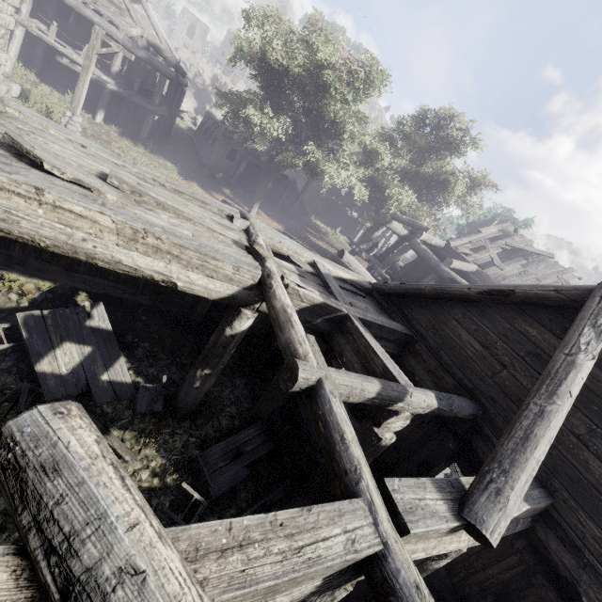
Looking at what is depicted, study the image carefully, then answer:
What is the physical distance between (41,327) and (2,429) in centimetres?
596

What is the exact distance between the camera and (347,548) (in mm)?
2316

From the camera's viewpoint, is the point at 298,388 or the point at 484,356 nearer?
the point at 298,388

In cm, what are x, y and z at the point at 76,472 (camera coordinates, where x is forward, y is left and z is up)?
(146, 109, -83)

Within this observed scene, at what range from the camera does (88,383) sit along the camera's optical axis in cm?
639

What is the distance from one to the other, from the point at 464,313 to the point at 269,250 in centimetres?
487

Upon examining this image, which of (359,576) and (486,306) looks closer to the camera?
(359,576)

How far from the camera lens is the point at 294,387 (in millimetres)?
3705

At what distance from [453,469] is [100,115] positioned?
1050 inches

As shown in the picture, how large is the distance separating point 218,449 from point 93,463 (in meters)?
5.98

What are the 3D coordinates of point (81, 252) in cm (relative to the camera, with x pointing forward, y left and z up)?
(409, 299, 66)

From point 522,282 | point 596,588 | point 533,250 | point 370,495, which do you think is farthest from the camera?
point 533,250

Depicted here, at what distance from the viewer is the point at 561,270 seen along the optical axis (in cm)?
1566

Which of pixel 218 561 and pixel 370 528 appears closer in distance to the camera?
pixel 218 561

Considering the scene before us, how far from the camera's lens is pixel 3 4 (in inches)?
419

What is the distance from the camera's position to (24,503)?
4.54 feet

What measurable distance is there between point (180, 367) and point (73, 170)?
16.7 ft

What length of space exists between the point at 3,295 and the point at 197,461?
17.9ft

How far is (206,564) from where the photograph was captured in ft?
5.77

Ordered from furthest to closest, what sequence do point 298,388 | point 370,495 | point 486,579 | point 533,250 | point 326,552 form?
1. point 533,250
2. point 486,579
3. point 298,388
4. point 370,495
5. point 326,552

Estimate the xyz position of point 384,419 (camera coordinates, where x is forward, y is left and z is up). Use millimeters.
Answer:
(4980, -1377, -1969)

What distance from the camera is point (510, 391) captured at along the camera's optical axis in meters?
5.96

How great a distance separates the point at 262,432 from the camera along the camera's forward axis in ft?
25.8
